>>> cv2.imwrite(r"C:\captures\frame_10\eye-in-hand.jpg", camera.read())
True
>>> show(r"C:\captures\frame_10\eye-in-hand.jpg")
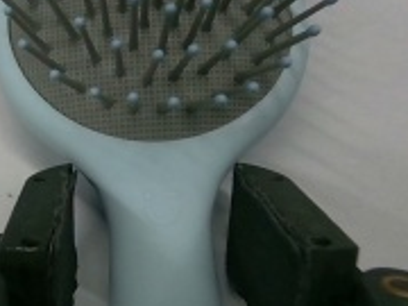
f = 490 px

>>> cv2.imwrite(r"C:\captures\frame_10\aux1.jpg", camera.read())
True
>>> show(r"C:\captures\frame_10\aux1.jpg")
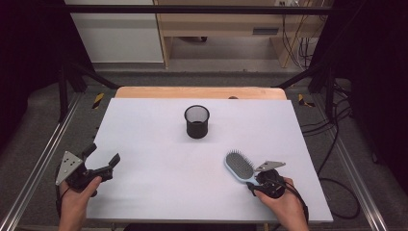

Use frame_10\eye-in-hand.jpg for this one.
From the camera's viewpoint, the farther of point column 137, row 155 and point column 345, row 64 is point column 345, row 64.
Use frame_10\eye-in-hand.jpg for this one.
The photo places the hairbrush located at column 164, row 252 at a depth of 3.4 inches.
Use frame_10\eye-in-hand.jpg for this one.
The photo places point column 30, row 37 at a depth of 3.5 inches.
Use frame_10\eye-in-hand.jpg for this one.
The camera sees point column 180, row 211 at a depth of 3.5 inches.
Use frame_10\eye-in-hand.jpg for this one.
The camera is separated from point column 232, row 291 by 3.9 inches.
